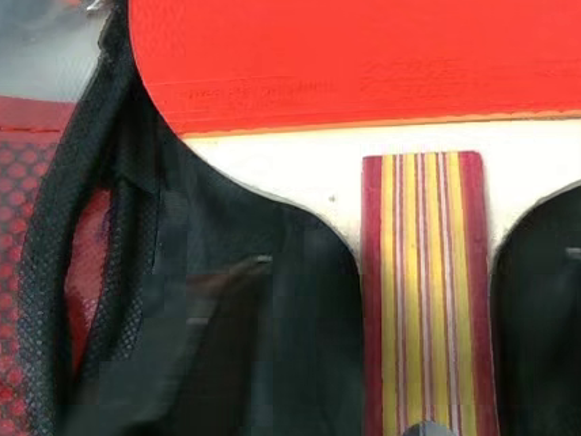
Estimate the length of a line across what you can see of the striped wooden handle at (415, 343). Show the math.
Physical span ≈ 2.3 cm
Edges: (365, 343), (490, 343)
Span in the image = 490 − 365 = 125 px
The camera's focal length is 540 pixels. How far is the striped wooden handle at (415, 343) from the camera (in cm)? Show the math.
Depth = focal length × physical span / span in the image = 540 × 2.3 / 125 = 9.9 cm
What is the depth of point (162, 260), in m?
0.139
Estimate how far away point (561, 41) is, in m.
0.115
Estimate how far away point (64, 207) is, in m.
0.136
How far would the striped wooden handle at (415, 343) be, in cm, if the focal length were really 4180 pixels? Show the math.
Depth = focal length × physical span / span in the image = 4180 × 2.3 / 125 = 76.9 cm
